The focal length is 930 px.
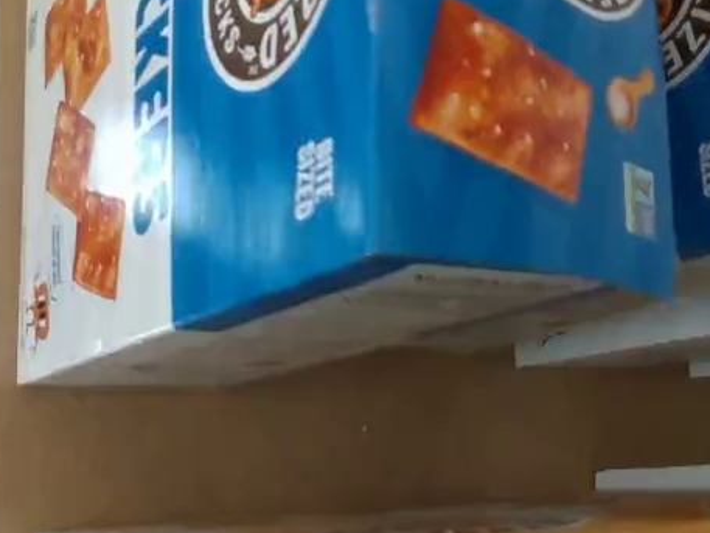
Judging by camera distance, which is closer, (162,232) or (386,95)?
(386,95)

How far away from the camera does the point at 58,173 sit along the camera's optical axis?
287mm

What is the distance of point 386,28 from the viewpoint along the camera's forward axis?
0.152 m

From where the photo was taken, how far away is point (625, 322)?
0.389 meters

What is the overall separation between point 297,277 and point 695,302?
0.237 metres

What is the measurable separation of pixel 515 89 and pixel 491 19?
1.2cm

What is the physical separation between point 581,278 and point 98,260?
13.9cm

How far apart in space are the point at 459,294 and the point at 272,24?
6.3 centimetres

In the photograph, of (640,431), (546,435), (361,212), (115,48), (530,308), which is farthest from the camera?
(640,431)

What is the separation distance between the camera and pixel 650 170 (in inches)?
6.96

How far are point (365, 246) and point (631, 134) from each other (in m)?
0.062

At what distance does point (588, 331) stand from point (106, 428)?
207 millimetres

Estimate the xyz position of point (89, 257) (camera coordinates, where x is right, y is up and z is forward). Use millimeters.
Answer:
(-73, 2, 258)

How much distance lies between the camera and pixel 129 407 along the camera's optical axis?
333 mm

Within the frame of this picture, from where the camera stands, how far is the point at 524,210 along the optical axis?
0.507 feet

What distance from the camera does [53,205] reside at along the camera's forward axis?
0.950 ft

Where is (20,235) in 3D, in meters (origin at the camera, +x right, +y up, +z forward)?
(-0.114, 0.010, 0.323)

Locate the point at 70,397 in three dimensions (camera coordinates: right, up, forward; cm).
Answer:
(-9.8, -4.5, 32.2)

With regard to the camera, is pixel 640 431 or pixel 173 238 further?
pixel 640 431

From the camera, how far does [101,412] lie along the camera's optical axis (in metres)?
0.327

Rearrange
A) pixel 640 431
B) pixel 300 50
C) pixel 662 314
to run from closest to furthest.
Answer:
pixel 300 50
pixel 662 314
pixel 640 431

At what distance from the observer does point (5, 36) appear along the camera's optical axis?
0.339 metres
